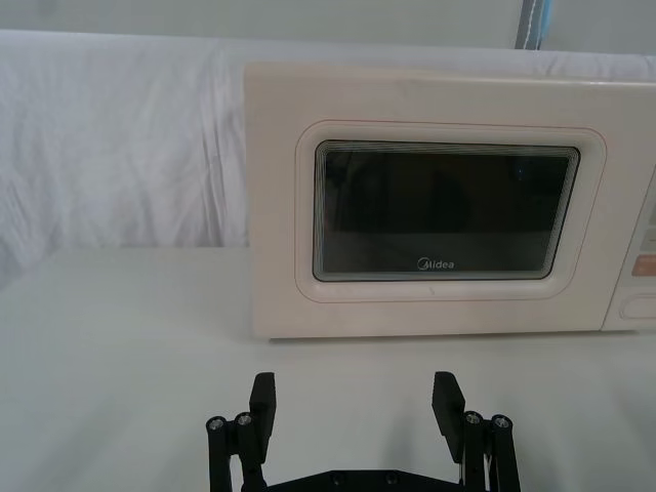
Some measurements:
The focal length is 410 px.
The depth at the door at [446, 211] is 13.8 inches.
Between the spot at pixel [128, 318] and the spot at pixel [408, 50], the one that comes first in depth is the spot at pixel [128, 318].
In this image, the depth of the spot at pixel [164, 94] is roughly 23.4 inches.
Ranking the spot at pixel [296, 420] and the spot at pixel [95, 177] by depth, the farther comes out as the spot at pixel [95, 177].
Measured from the camera, the farther of the spot at pixel [55, 80] and the spot at pixel [640, 183] is the spot at pixel [55, 80].
The distance of the spot at pixel [95, 177] from the spot at pixel [640, 183] is about 27.3 inches.
The distance from the door at [446, 211] to the spot at pixel [55, 80] is 22.8 inches.
Measured point to point, the spot at pixel [408, 50] and the spot at pixel [128, 318] are 21.1 inches apart.
